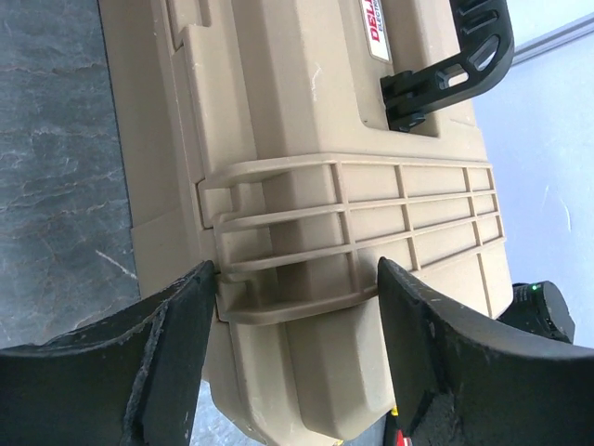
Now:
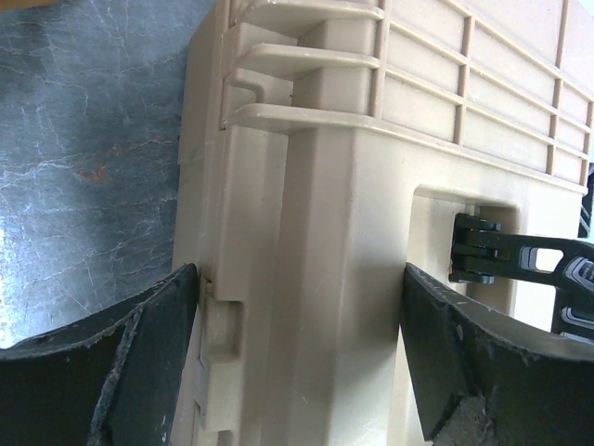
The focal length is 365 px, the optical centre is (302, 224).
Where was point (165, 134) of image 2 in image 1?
[37, 63]
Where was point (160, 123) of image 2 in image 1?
[29, 51]
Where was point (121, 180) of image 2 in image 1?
out of view
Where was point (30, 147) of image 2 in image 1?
out of view
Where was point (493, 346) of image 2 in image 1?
on the gripper
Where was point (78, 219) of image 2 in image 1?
out of view
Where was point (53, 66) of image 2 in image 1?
out of view
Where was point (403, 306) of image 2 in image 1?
on the gripper
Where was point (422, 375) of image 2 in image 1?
on the gripper
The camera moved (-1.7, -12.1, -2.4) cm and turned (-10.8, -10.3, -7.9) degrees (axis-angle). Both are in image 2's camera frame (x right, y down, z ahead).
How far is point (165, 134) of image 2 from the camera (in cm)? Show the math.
In image 1: (37, 63)
Lens distortion: small
With the camera's turn undone = (37, 63) rotated by (10.8, 10.3, 7.9) degrees = (132, -37)
Shift in y = -37 - 134 = -171 px
Pixels from centre = -37 - 224 = -261 px
Depth = (focal length * move down - pixels from centre * move ahead) / shift = (365 * (-12.1) - (-261) * (-2.4)) / (-171) = (-4416.5 - 626.4) / (-171) = -5042.9 / (-171) = 29.5 cm
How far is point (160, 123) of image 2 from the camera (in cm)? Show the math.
In image 1: (29, 51)
Lens distortion: small
With the camera's turn undone = (29, 51) rotated by (10.8, 10.3, 7.9) degrees = (125, -51)
Shift in y = -51 - 123 = -174 px
Pixels from centre = -51 - 224 = -275 px
Depth = (focal length * move down - pixels from centre * move ahead) / shift = (365 * (-12.1) - (-275) * (-2.4)) / (-174) = (-4416.5 - 660) / (-174) = -5076.5 / (-174) = 29.2 cm
